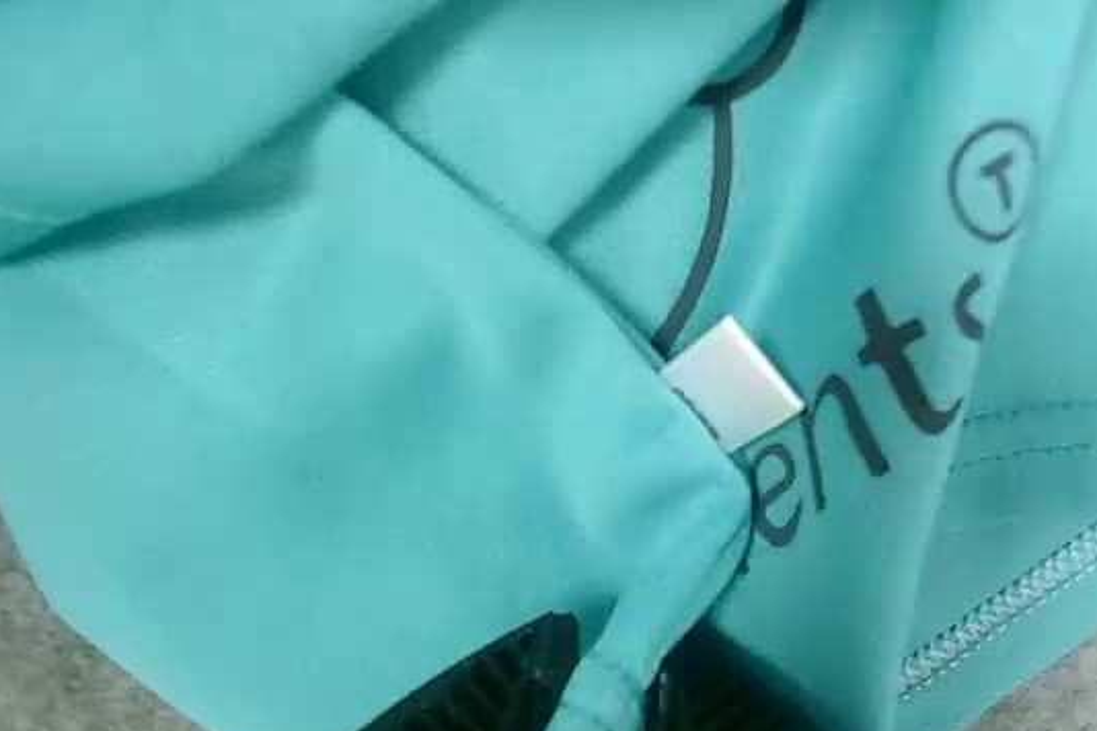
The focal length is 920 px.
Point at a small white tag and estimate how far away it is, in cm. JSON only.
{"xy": [732, 378], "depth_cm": 12.1}
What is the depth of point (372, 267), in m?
0.12
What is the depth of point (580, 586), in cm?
13.2
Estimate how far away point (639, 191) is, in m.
0.12
